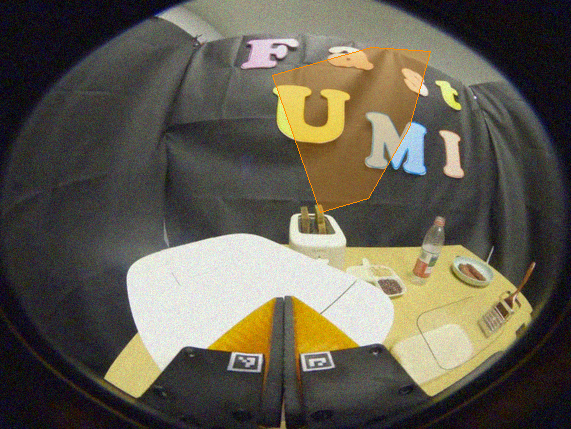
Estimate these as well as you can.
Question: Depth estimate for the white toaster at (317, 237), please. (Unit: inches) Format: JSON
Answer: {"answer_in": 17.2}

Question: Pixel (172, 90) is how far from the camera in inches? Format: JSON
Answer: {"answer_in": 25.1}

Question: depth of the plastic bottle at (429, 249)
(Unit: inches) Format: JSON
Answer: {"answer_in": 16.6}

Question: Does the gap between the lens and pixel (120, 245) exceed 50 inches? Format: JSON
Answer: {"answer": false}

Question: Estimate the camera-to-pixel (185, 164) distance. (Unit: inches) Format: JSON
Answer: {"answer_in": 29.6}

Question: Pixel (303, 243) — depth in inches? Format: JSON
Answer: {"answer_in": 16.6}

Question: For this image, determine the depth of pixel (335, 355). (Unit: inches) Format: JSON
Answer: {"answer_in": 2.5}

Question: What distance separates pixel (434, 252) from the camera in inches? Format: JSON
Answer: {"answer_in": 16.1}

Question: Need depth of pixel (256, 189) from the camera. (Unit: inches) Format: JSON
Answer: {"answer_in": 30.5}

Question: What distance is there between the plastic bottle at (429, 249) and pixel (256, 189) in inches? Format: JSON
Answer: {"answer_in": 26.8}

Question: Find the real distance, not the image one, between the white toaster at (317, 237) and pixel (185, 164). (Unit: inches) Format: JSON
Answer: {"answer_in": 27.2}

